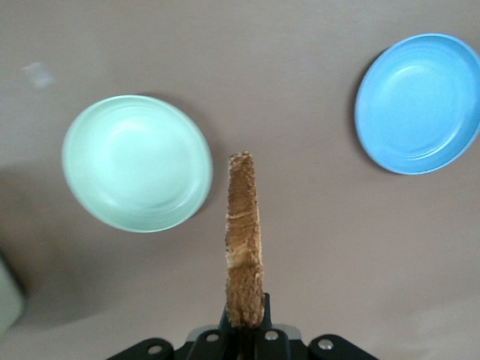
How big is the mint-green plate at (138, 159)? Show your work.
Actual size ≈ 20.3 cm
Edges: (63, 163), (211, 163)
Size in the image = 211 - 63 = 148 px
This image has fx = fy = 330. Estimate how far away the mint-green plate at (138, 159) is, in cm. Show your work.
Distance from the camera = focal length · actual size / size in the image = 330 · 20.3 / 148 = 45.3 cm
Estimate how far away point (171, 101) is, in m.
0.451
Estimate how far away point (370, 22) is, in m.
0.441
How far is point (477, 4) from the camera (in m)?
0.445
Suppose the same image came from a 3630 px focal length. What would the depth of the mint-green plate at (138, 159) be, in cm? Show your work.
Distance from the camera = focal length · actual size / size in the image = 3630 · 20.3 / 148 = 497.9 cm
